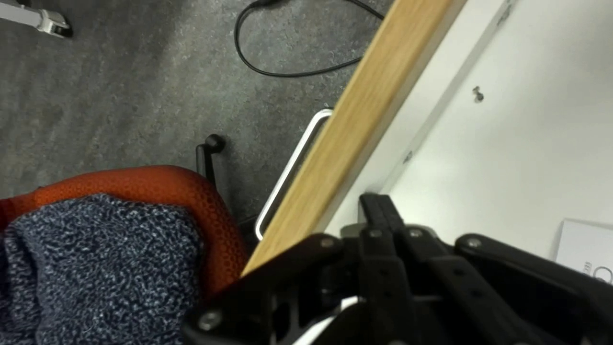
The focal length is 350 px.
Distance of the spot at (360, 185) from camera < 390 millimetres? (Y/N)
Y.
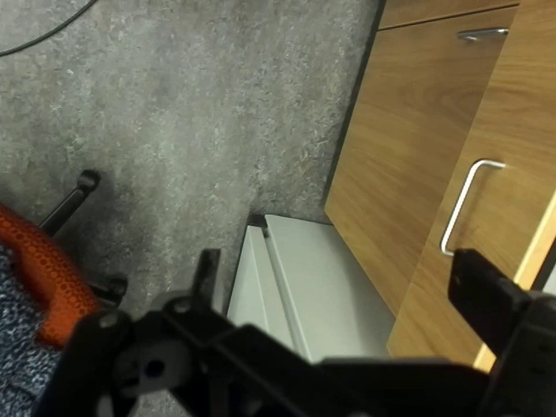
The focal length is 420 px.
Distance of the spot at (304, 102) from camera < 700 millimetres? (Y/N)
N.
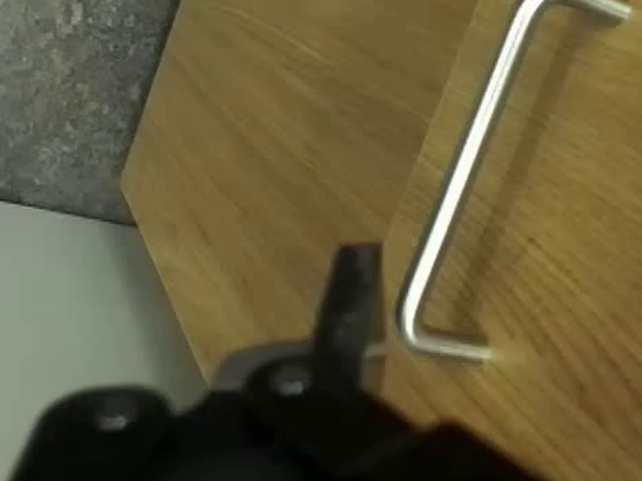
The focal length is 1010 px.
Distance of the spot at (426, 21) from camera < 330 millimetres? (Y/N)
N.
